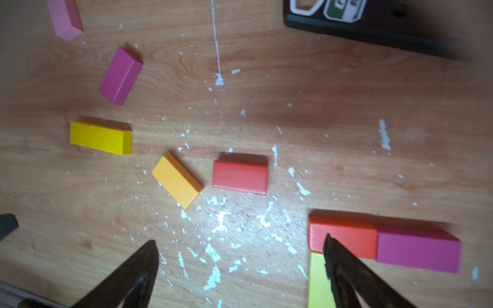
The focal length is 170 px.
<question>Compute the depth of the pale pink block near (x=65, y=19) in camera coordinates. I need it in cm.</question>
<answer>22.4</answer>
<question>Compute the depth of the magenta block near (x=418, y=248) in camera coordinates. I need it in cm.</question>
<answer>15.2</answer>
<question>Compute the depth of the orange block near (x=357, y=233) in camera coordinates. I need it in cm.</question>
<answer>16.3</answer>
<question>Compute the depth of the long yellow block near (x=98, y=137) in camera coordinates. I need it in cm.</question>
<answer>23.1</answer>
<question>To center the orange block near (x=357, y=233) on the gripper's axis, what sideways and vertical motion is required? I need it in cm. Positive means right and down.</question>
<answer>[10.8, 5.1]</answer>
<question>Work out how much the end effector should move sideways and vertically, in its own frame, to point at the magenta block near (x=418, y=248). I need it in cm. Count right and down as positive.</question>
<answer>[15.5, 5.2]</answer>
